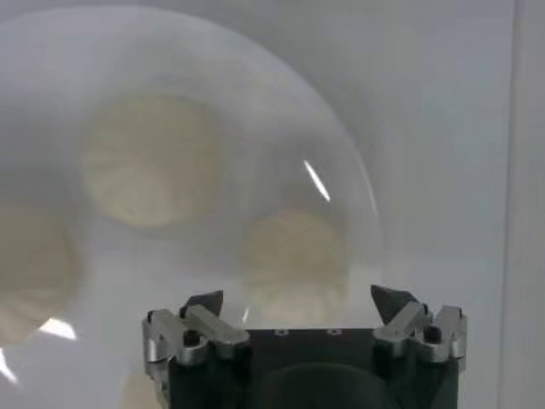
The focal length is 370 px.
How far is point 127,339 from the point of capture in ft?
0.816

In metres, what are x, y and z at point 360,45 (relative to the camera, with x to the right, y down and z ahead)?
(0.071, -0.128, 0.295)

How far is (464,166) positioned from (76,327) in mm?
335

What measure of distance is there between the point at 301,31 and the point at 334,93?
5.3 centimetres

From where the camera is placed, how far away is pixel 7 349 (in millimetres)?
228

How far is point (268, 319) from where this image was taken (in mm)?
277

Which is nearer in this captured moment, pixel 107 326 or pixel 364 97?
pixel 107 326

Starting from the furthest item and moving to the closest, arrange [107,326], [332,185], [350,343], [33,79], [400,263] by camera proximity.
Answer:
[400,263], [332,185], [107,326], [33,79], [350,343]

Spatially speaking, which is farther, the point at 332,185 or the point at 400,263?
the point at 400,263

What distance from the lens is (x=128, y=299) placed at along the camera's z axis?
0.247m

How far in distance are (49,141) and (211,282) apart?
0.136m

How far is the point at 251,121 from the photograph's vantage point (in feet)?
0.844

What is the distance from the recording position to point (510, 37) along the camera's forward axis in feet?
1.109

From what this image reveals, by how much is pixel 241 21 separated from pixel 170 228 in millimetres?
156

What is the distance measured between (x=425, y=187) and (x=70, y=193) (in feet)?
0.902

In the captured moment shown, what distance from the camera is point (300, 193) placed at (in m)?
0.275

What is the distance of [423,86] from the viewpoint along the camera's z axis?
1.030 ft

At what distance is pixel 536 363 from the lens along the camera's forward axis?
14.03 inches

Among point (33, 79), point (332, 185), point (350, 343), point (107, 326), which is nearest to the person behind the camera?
point (350, 343)

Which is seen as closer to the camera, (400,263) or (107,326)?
(107,326)

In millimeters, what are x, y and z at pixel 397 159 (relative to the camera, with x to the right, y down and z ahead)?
(106, -38, 309)

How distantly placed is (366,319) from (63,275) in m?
0.225

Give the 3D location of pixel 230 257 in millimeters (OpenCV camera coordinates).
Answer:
(-30, 38, 266)
